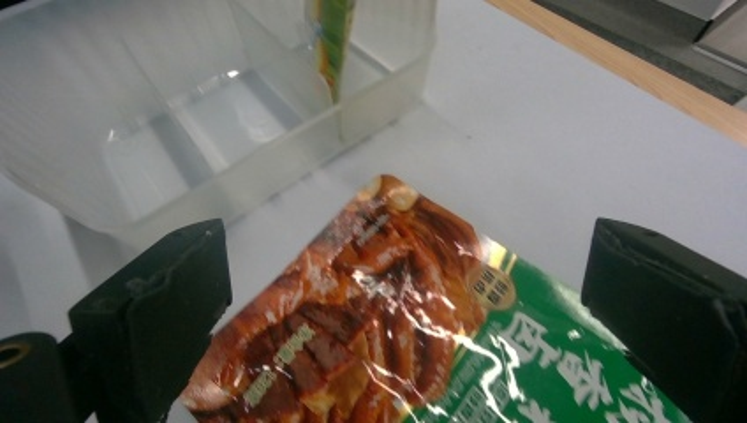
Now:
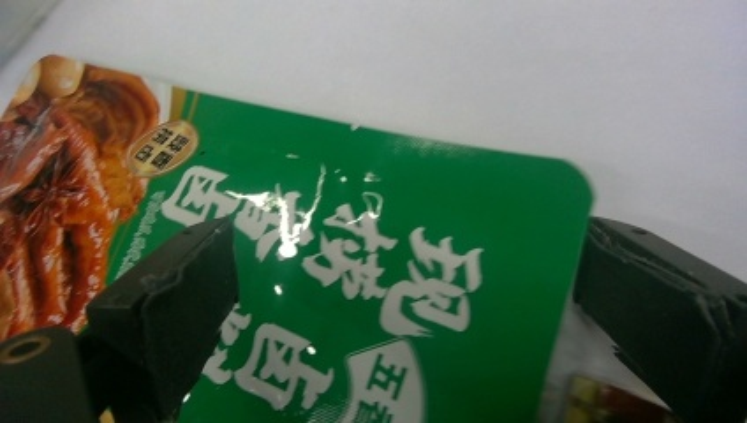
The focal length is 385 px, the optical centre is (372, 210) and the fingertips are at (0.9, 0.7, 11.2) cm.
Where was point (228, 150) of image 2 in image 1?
[539, 309]
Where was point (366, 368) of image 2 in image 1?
out of view
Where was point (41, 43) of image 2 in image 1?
[369, 156]
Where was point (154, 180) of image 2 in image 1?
[491, 312]
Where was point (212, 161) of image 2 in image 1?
[531, 313]
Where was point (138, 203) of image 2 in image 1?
[479, 324]
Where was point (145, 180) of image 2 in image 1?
[484, 309]
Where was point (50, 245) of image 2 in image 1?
[403, 328]
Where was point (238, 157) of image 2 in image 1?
[552, 318]
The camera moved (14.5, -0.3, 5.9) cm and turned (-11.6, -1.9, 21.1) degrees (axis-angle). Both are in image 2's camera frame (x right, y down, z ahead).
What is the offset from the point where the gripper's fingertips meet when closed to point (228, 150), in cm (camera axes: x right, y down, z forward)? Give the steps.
In image 1: (539, 309)
Lens distortion: small
With the camera's turn undone = (539, 309) rotated by (11.6, 1.9, -21.1) degrees = (562, 163)
Shift in x = 562 - 228 = 334 px
Pixels from centre = 562 - 372 = 190 px
Depth = (focal length * move right - pixels from centre * move ahead) / shift = (385 * 14.5 - 190 * 5.9) / 334 = (5582.5 - 1121) / 334 = 4461.5 / 334 = 13.4 cm
Right of the camera = (x - centre x) * depth / focal length = (228 - 372) * 13.4 / 385 = -5.0 cm
Down from the camera = (y - centre y) * depth / focal length = (150 - 210) * 13.4 / 385 = -2.1 cm
From the fingertips = (right, down, depth) - fingertips = (-5.0, -2.1, 13.4) - (0.9, 0.7, 11.2) = (-5.9, -2.8, 2.2) cm
Between the fingers? no
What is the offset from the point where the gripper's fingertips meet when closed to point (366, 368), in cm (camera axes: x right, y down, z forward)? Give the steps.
In image 1: out of view, so can't triangulate
Estimated depth ~ 9.7 cm
Right of the camera = (x - centre x) * depth / focal length = (366 - 372) * 9.7 / 385 = -0.2 cm
Down from the camera = (y - centre y) * depth / focal length = (368 - 210) * 9.7 / 385 = 4.0 cm
From the fingertips = (right, down, depth) - fingertips = (-0.2, 4.0, 9.7) - (0.9, 0.7, 11.2) = (-1.1, 3.3, -1.5) cm
Between the fingers? no
